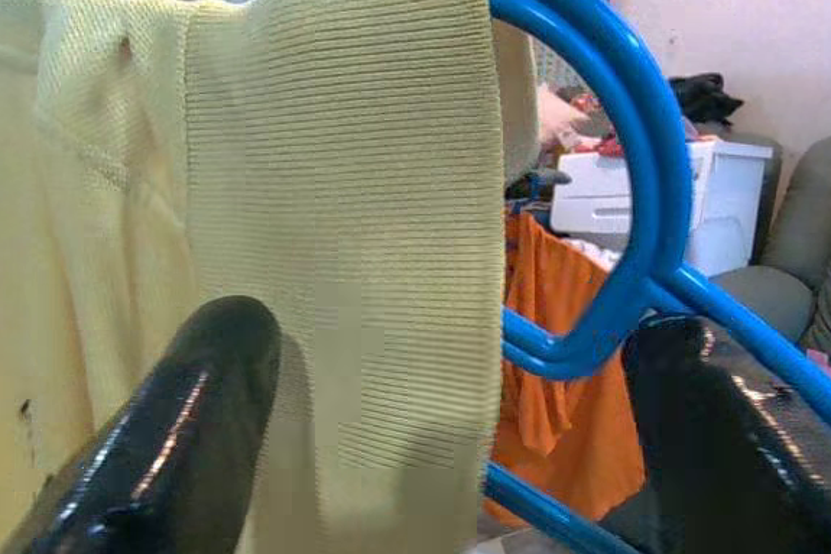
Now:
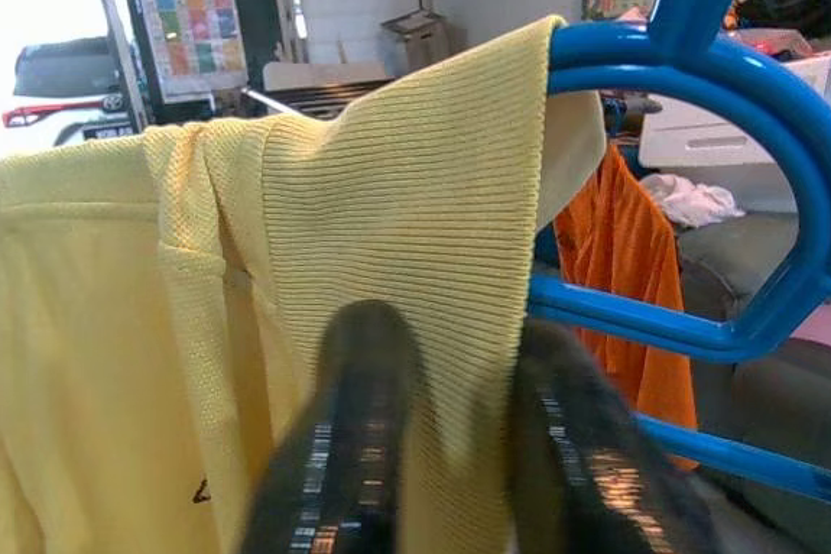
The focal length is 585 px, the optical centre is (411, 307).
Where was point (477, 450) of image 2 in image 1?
moved
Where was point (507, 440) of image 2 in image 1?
on the gripper
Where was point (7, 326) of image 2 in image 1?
out of view
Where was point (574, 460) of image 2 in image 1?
on the gripper
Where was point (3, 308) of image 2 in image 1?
out of view
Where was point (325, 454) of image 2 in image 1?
on the gripper
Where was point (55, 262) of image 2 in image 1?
out of view
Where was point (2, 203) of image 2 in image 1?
out of view
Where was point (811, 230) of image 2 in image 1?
on the gripper
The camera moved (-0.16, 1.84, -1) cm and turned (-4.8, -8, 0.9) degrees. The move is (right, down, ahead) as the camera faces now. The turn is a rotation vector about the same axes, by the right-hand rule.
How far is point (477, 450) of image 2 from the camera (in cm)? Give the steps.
Match in image 1: it moved, so can't triangulate
Estimated depth ≈ 9.0 cm
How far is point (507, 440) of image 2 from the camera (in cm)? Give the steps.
Match in image 1: it moves with the camera, so can't triangulate
Estimated depth ≈ 8.5 cm
